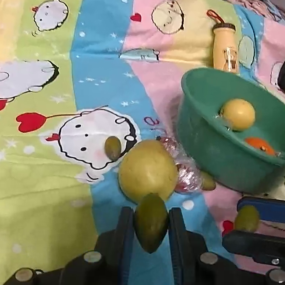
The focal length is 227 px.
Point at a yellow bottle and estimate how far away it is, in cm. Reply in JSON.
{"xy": [225, 49], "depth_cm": 51.1}
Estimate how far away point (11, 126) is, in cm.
24.1
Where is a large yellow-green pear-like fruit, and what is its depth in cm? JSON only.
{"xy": [148, 174], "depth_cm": 18.9}
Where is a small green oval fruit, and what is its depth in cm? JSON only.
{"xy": [150, 230], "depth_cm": 10.7}
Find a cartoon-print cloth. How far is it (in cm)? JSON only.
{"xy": [4, 174], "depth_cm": 19.3}
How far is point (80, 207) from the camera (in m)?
0.195
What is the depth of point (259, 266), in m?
0.190
